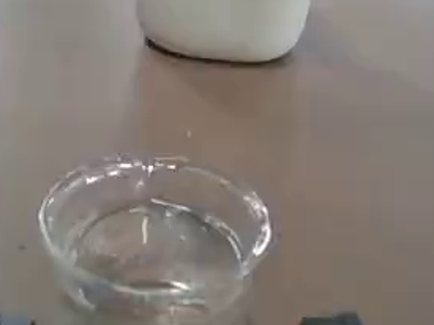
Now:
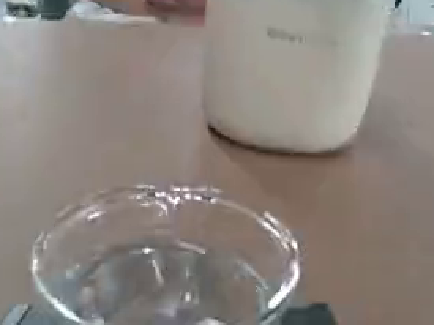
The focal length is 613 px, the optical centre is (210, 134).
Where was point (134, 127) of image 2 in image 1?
[67, 41]
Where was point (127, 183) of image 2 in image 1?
[57, 92]
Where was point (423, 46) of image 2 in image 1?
out of view
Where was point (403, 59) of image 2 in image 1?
out of view
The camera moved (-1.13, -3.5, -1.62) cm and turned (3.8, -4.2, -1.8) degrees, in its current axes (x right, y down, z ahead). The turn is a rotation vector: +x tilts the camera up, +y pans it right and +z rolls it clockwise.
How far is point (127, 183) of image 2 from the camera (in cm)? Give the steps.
Same point in image 1: (57, 92)
Lens distortion: small
Corrected for the turn = (57, 92) rotated by (-3.8, 4.2, 1.8) degrees = (105, 129)
Shift in y = 129 − 183 = -54 px
Pixels from centre = 129 − 134 = -5 px
Depth = (focal length × move down − pixels from centre × move ahead) ÷ shift = (613 × (-3.5) − (-5) × (-1.62)) ÷ (-54) = (-2145.5 − 8.1) ÷ (-54) = -2153.6 ÷ (-54) = 39.9 cm
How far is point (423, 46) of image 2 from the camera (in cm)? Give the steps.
Same point in image 1: out of view, so can't triangulate
Depth by eye ≈ 74.4 cm
